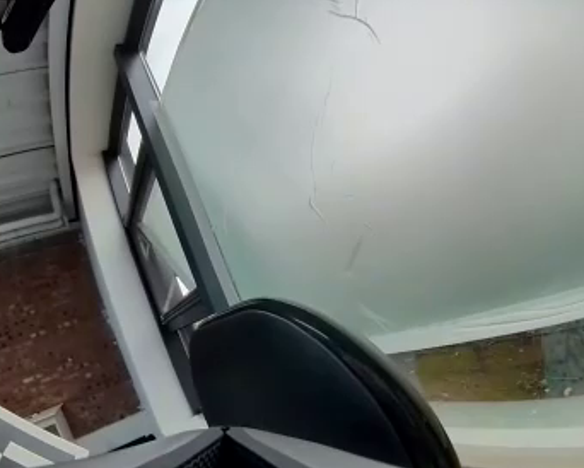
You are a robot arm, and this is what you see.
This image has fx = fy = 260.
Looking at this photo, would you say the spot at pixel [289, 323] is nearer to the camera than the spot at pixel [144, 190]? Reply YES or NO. YES
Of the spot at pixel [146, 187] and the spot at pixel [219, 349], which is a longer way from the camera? the spot at pixel [146, 187]
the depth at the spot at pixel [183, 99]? about 0.94 meters
